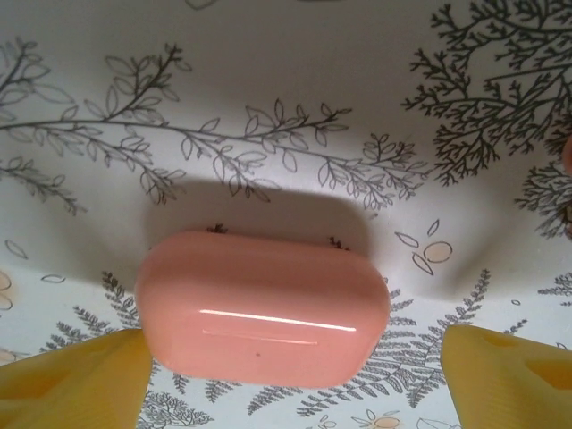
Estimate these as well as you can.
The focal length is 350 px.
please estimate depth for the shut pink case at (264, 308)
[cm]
around 7 cm
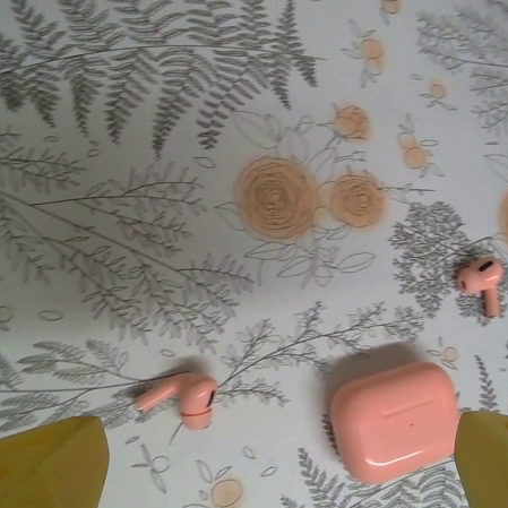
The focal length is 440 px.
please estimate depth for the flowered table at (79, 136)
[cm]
around 18 cm
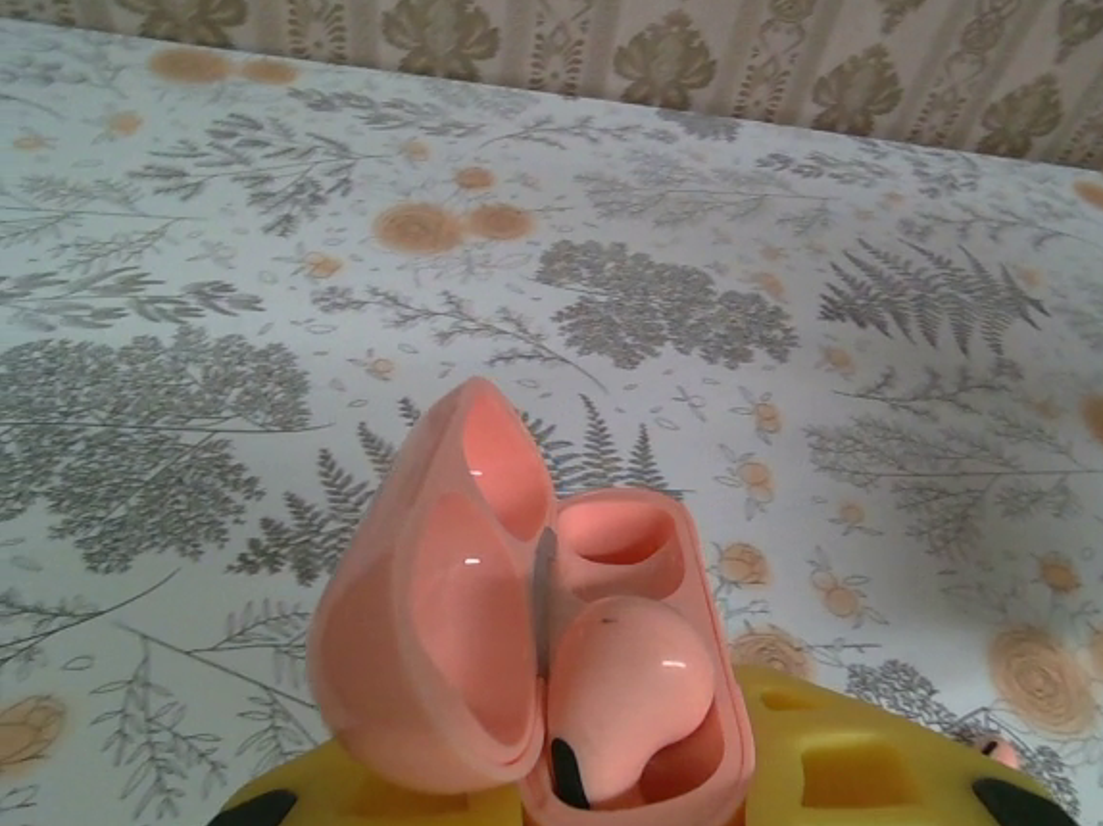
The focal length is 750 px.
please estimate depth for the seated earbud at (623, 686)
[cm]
around 6 cm
